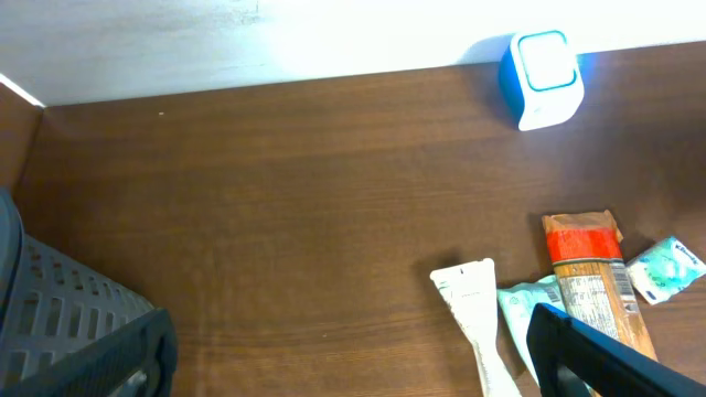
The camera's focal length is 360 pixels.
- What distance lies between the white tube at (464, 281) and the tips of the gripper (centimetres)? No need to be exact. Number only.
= 37
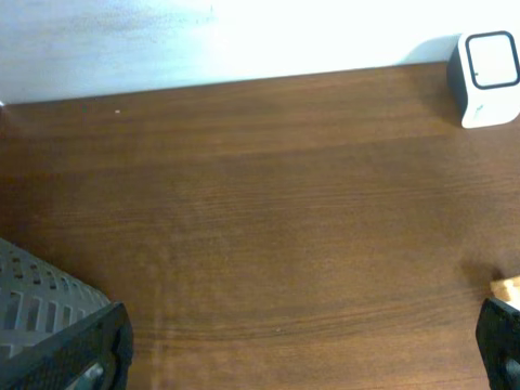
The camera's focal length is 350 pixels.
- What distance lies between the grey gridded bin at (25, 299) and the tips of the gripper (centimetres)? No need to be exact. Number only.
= 30
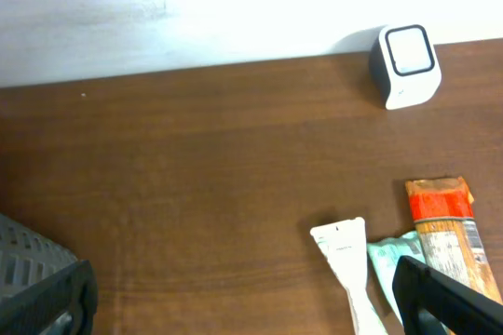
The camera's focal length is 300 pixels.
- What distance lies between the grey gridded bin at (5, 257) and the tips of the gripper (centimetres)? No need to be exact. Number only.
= 29
